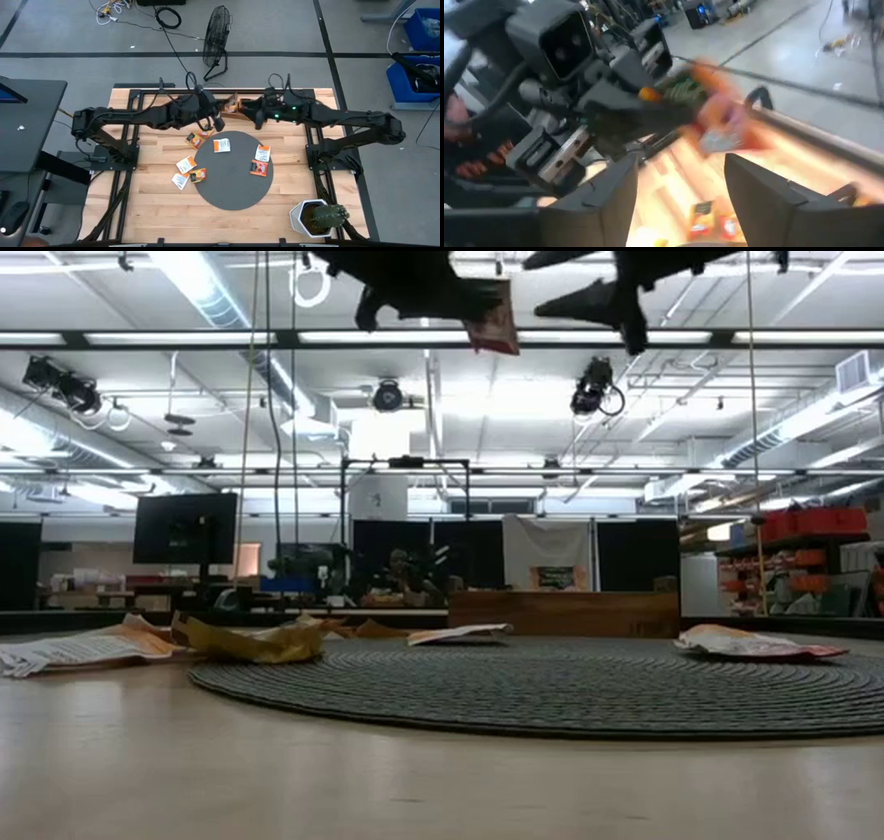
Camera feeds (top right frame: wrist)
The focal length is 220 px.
hand-frame displacement to the sachet at pixel (719, 120) ... Right by 27 mm, up by 8 mm, forward by 39 mm.
